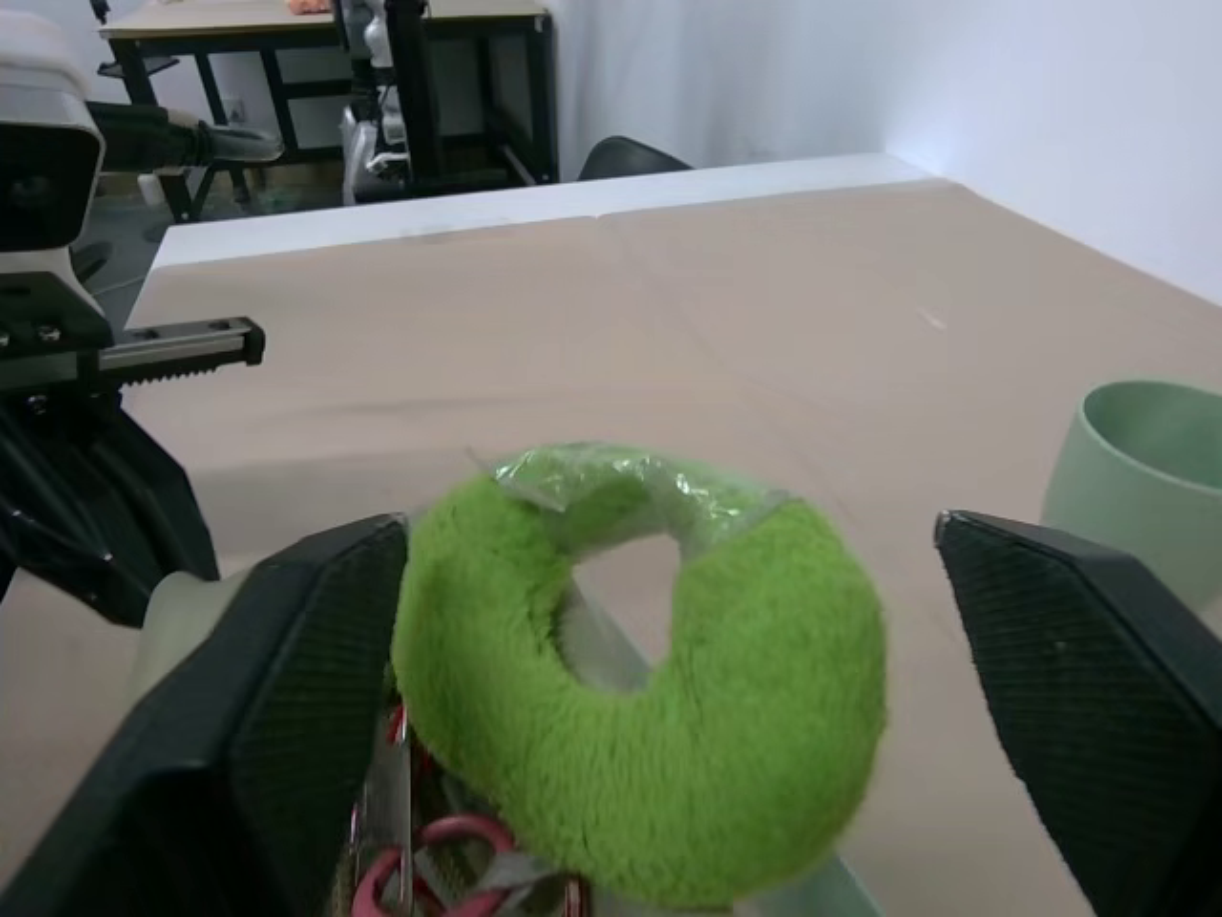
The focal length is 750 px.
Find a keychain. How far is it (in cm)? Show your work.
Position in the image: (648, 705)
Endpoints: (588, 878), (688, 462)
Apparent size = sqrt((688 - 588)**2 + (878 - 462)**2) = 428 px
True size ~ 5.4 cm
Distance from the camera = focal length * true size / apparent size = 750 * 5.4 / 428 = 9.5 cm
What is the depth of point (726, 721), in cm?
9.1
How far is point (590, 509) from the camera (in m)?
0.102
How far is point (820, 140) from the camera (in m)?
0.954
